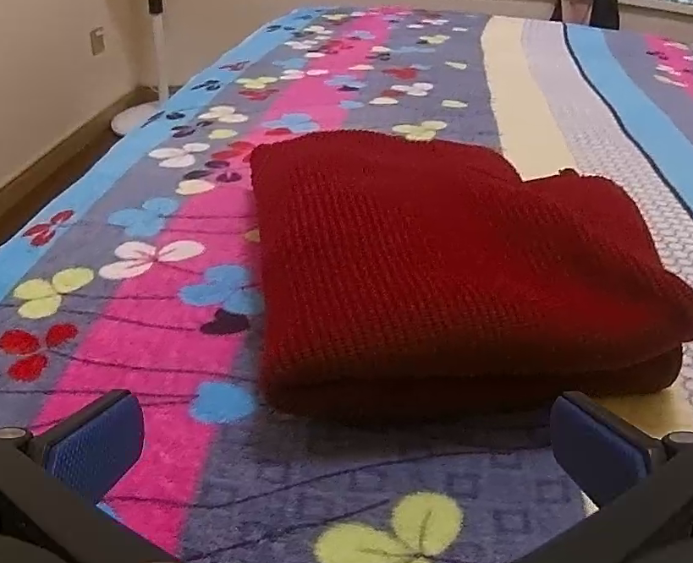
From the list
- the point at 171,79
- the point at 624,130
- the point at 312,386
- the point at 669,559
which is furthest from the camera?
the point at 171,79

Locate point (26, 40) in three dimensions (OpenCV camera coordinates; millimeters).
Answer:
(-945, -696, 1586)

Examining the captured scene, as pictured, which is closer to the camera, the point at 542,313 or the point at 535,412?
the point at 542,313

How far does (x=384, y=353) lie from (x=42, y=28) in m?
1.833

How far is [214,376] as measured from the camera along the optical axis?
38.2 cm

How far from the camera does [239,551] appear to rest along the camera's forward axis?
11.03 inches

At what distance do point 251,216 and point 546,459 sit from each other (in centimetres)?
35.1

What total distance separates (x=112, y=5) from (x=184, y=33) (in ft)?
0.984

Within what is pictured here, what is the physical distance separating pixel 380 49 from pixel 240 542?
1.067m

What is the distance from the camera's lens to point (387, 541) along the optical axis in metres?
0.288

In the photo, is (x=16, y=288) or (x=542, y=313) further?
(x=16, y=288)

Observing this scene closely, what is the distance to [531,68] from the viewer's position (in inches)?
43.53

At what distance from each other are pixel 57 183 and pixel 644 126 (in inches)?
64.32

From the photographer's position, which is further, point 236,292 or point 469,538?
point 236,292

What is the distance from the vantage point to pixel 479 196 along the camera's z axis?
1.303ft

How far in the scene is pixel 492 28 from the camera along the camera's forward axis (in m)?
1.431

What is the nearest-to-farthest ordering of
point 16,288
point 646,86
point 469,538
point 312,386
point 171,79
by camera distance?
point 469,538 < point 312,386 < point 16,288 < point 646,86 < point 171,79

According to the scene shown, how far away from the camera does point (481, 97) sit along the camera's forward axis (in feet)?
3.021

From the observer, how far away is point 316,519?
11.74 inches

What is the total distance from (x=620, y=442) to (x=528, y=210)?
28.6 cm

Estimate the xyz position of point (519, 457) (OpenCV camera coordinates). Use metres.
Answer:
(0.095, 0.098, 0.330)

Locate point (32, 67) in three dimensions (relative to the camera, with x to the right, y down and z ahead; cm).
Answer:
(-94.4, -63.0, 164.5)

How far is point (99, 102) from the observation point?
6.742 ft
